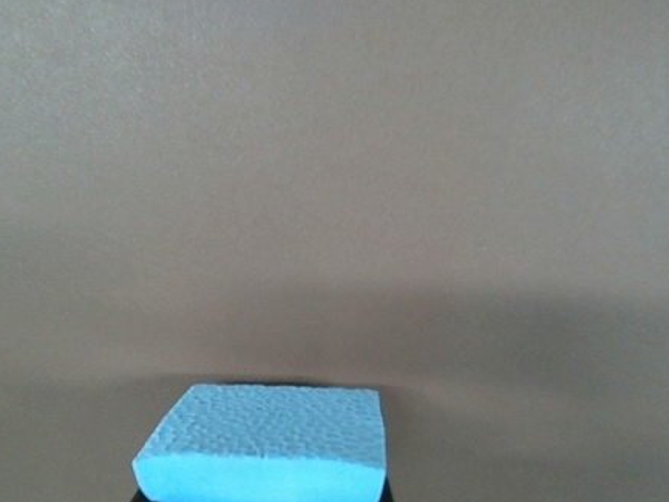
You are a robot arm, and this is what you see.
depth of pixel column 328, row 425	15.7 cm
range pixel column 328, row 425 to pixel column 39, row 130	13.2 cm
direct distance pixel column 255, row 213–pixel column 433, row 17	8.3 cm
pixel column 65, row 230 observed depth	19.6 cm
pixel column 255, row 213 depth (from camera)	19.8 cm
